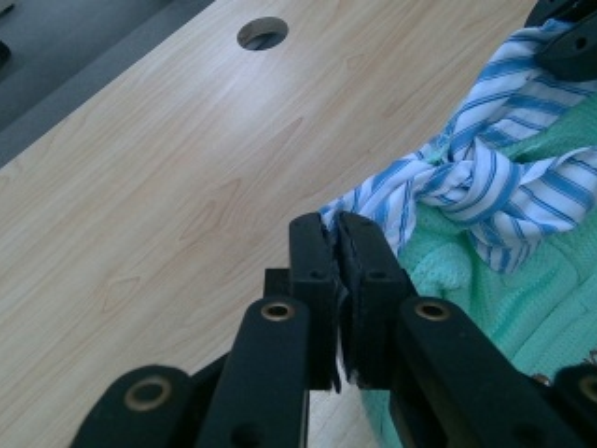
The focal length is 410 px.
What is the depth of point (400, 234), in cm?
9.4
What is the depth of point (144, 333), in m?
0.252
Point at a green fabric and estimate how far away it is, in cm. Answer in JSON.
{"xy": [588, 305], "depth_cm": 20.3}
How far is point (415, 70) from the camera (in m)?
0.325
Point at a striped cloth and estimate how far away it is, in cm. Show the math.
Pixel: (515, 202)
Opposite edges: (459, 110), (568, 229)
Size in the image = sqrt((568 - 459)**2 + (229 - 110)**2) = 161 px
Actual size ~ 4.2 cm
Distance = focal length * actual size / size in the image = 410 * 4.2 / 161 = 10.7 cm
